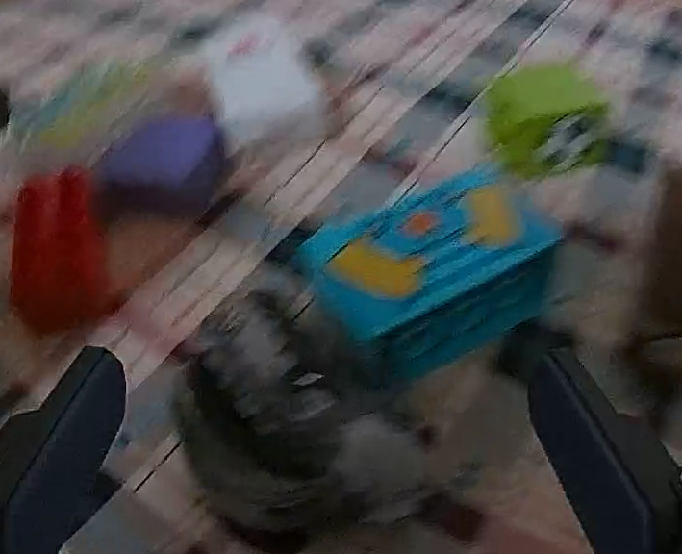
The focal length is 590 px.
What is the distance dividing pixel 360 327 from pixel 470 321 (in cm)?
3.5

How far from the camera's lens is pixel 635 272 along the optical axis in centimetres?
18.4

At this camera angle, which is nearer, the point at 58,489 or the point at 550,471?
the point at 58,489

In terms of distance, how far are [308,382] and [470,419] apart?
4.9cm

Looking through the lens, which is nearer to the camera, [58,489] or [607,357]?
[58,489]

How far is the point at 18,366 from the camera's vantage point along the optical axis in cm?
17.7

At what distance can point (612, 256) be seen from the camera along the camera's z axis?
0.190m

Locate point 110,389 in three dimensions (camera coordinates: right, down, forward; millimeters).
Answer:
(-40, 20, 97)

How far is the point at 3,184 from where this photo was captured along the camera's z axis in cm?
24.5

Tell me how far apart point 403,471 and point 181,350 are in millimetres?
84

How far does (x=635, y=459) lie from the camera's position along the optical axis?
77 mm

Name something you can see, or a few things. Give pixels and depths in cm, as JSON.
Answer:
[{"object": "blue block", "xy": [434, 273], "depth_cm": 15.3}]

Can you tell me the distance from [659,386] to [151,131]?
0.686ft

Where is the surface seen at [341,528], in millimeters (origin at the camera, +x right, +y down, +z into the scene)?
(0, 63, 139)

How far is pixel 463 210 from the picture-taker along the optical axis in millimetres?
167

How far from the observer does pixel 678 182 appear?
190 millimetres

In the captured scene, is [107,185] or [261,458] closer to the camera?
[261,458]

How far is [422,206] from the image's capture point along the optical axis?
169 mm
